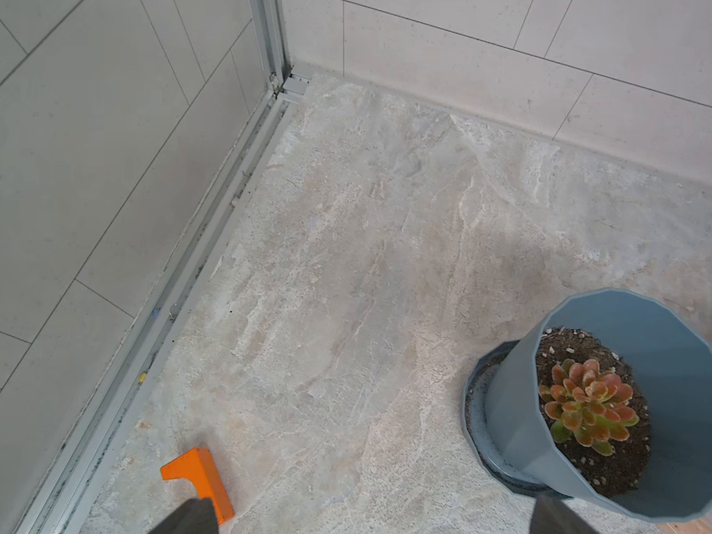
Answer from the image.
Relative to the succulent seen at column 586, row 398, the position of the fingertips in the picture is lower.
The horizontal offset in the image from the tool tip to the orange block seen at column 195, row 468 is 14.0 centimetres to the left.
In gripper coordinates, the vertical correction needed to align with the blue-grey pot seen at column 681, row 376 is 6.9 centimetres down.
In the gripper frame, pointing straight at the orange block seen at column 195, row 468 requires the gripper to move down.
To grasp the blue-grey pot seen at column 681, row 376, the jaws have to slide right.
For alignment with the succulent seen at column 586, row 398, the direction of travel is right.
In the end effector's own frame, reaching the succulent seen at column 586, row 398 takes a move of 15.2 centimetres to the right, 7.9 centimetres down and 13.6 centimetres forward.
